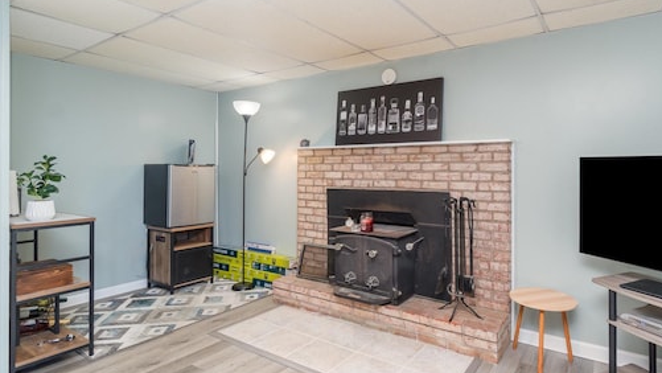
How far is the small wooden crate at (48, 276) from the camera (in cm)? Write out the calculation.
Edge pixels: (15, 281), (72, 270)
Real size: about 39.0 cm
Size in pixels = sqrt((72 - 15)^2 + (281 - 270)^2) = 58 px
Focal length: about 360 px
Depth = focal length * real size / size in pixels = 360 * 39.0 / 58 = 242.1 cm
